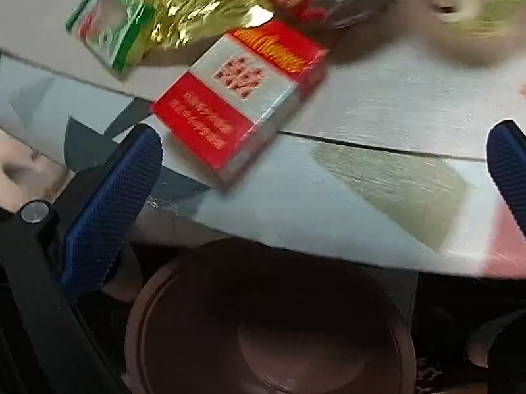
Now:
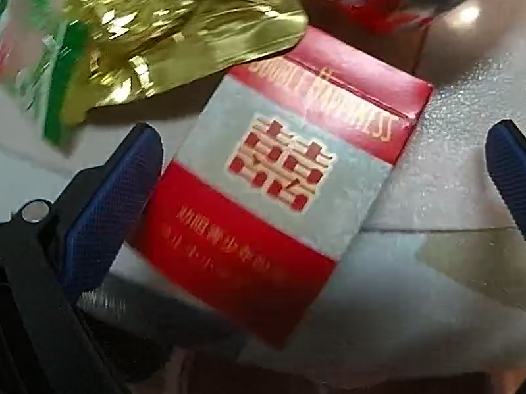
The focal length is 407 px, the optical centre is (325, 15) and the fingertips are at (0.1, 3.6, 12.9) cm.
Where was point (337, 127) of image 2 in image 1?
[271, 63]
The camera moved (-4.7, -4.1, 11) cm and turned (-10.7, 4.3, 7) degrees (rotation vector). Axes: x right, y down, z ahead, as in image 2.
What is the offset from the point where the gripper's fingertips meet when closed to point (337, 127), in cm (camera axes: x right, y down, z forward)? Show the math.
Match in image 1: (271, 63)
Lens distortion: small
Without the rotation = (271, 63) rotated by (10.7, -4.3, -7) degrees = (242, -5)
Shift in y = -5 - 127 = -132 px
Pixels from centre = -5 - 15 = -20 px
Depth = (focal length · move down - pixels from centre · move ahead) / shift = (407 · (-4.1) - (-20) · 11) / (-132) = (-1668.7 - (-220)) / (-132) = -1448.7 / (-132) = 11.0 cm
Right of the camera = (x - centre x) · depth / focal length = (337 - 325) · 11.0 / 407 = 0.3 cm
Down from the camera = (y - centre y) · depth / focal length = (127 - 15) · 11.0 / 407 = 3.0 cm
From the fingertips = (right, down, depth) - fingertips = (0.3, 3.0, 11.0) - (0.1, 3.6, 12.9) = (0.2, -0.6, -1.9) cm
Is that point where the fingertips would close? maybe
